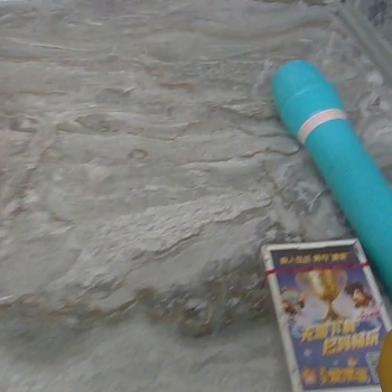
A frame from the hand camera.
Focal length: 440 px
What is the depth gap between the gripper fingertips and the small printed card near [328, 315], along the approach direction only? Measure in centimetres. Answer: 11.7 centimetres from the fingertips.
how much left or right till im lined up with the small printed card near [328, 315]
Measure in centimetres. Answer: For the small printed card near [328, 315]: 9.1 centimetres right.
